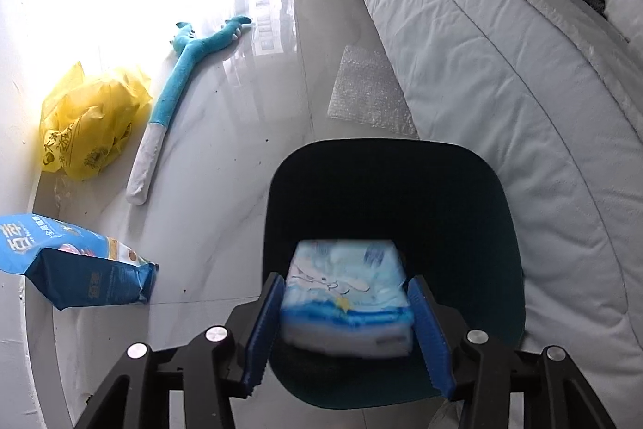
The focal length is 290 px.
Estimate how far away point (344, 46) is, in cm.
70.8
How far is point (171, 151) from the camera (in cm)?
54.0
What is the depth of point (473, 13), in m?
0.230
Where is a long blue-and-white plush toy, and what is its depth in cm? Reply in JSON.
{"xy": [181, 87], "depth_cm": 58.7}
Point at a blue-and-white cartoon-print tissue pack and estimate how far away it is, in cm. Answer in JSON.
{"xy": [348, 295], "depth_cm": 10.7}
